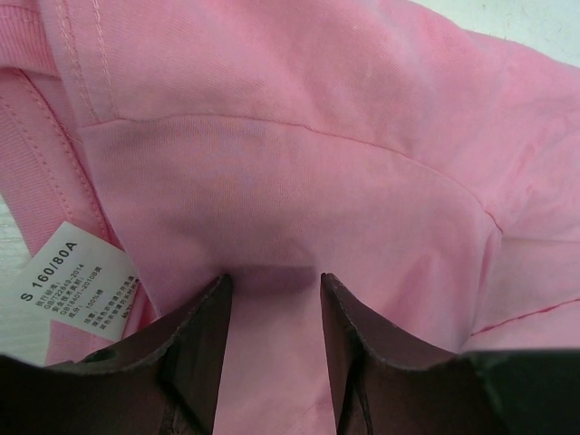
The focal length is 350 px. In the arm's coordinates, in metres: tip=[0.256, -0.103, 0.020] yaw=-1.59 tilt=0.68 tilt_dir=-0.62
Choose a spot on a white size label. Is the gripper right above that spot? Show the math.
White size label: pixel (82, 283)
Spot straight below the gripper: (274, 276)
Offset right in the image: about -0.069 m
Offset up in the image: about 0.012 m
Image right, in the arm's axes = (cos(yaw), sin(yaw)) = (cos(-1.59), sin(-1.59)) = (-0.019, -1.000)
Image up, in the arm's axes = (-sin(yaw), cos(yaw)) = (1.000, -0.019)
Move = offset right * image right + offset up * image up = -0.069 * (-0.019, -1.000) + 0.012 * (1.000, -0.019) = (0.013, 0.069) m
Goal = tip + move = (0.256, -0.103) + (0.013, 0.069) = (0.269, -0.034) m
Distance to move = sqrt(0.013^2 + 0.069^2) = 0.070 m
Lined up (within 0.02 m)? 0.070 >= 0.02, so no
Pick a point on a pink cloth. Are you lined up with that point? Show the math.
Pink cloth: pixel (275, 142)
Spot straight below the gripper: (274, 276)
Offset right in the image: about 0.000 m
Offset up in the image: about 0.056 m
Image right, in the arm's axes = (cos(yaw), sin(yaw)) = (cos(-1.59), sin(-1.59)) = (-0.019, -1.000)
Image up, in the arm's axes = (-sin(yaw), cos(yaw)) = (1.000, -0.019)
Move = offset right * image right + offset up * image up = 0.000 * (-0.019, -1.000) + 0.056 * (1.000, -0.019) = (0.056, -0.001) m
Goal = tip + move = (0.256, -0.103) + (0.056, -0.001) = (0.312, -0.104) m
Distance to move = sqrt(0.056^2 + (-0.001)^2) = 0.056 m
Lined up (within 0.02 m)? 0.056 >= 0.02, so no
